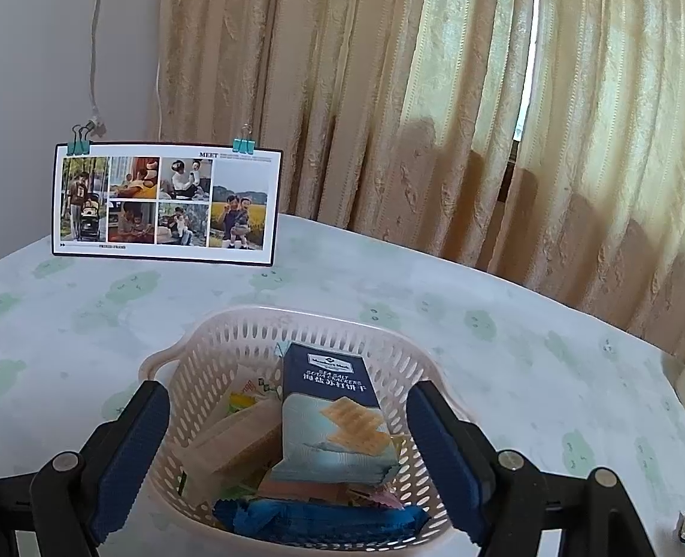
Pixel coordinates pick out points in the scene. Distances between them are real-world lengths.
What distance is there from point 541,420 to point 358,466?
0.250 metres

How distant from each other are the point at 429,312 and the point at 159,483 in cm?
35.6

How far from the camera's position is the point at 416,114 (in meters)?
0.863

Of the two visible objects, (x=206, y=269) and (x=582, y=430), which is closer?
(x=582, y=430)

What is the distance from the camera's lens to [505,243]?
92.6cm

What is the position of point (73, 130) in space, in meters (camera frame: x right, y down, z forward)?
(-0.711, -0.416, 0.745)

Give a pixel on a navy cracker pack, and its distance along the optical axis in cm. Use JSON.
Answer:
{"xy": [333, 414], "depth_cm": 17.6}

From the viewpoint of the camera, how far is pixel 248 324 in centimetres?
24.1

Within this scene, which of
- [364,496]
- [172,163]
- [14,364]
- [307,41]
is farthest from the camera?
[307,41]

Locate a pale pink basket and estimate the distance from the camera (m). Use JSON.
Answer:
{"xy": [231, 342], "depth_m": 0.236}

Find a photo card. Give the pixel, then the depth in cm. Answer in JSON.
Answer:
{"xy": [165, 202], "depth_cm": 39.3}

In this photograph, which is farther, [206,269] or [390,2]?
[390,2]

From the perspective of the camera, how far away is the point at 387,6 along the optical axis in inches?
27.00

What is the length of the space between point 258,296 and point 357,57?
68.0cm

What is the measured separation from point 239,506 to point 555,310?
495 millimetres

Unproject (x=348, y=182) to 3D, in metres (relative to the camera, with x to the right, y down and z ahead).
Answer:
(0.018, -0.239, 0.900)

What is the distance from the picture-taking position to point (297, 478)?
0.460ft

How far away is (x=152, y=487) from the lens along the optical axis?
0.116 meters

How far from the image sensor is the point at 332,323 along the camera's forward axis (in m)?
0.254

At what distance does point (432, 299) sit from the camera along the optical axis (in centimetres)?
46.3
